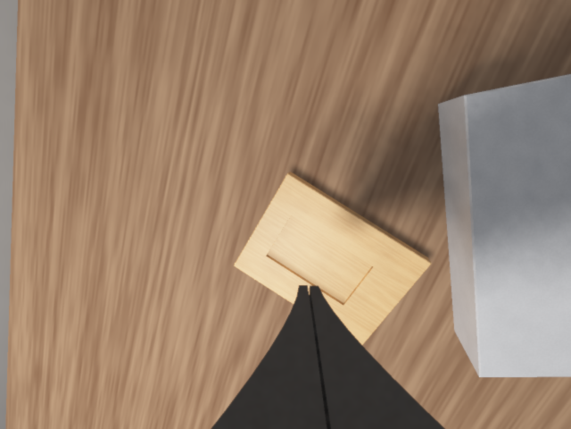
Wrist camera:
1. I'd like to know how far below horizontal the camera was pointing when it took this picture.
72 deg.
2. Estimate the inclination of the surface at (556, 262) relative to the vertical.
90 deg.
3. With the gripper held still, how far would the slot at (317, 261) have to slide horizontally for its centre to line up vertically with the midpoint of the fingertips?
0.9 centimeters.
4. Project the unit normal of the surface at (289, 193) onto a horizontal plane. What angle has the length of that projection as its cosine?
90 deg.
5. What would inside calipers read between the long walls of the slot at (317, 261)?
3.6 centimeters.
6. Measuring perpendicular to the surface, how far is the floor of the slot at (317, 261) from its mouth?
0.3 centimeters.
